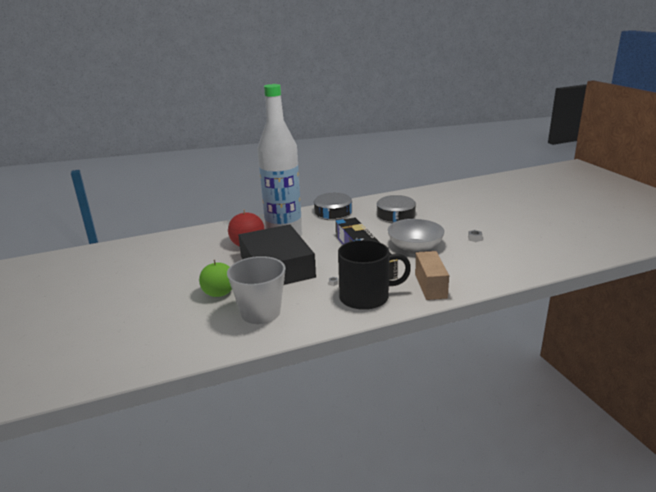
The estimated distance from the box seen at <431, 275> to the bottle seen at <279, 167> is 36.1 centimetres.
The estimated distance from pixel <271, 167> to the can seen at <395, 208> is 28.2 centimetres.
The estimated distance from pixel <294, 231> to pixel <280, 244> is 5.8 centimetres.
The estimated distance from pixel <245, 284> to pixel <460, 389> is 110.0 centimetres.
